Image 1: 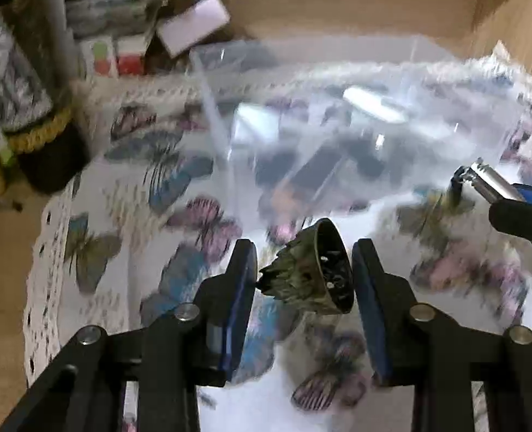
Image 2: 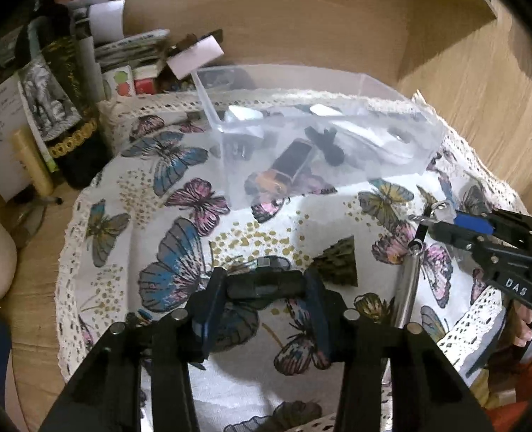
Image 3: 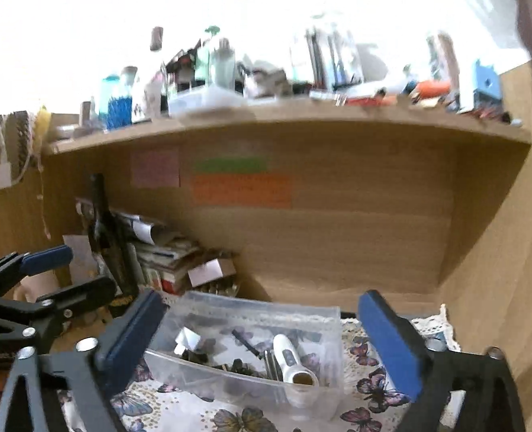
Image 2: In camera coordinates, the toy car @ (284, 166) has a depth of 14.9 centimetres.
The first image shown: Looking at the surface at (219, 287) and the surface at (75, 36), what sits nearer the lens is the surface at (219, 287).
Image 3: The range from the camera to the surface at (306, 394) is 20.1 centimetres.
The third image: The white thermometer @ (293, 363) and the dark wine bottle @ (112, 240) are 33.8 centimetres apart.
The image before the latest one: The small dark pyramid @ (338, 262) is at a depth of 14.3 centimetres.
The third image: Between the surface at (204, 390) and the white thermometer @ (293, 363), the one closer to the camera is the surface at (204, 390).
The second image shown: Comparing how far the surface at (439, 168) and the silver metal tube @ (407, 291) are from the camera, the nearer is the silver metal tube @ (407, 291).
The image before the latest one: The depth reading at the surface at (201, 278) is 13.0 centimetres.
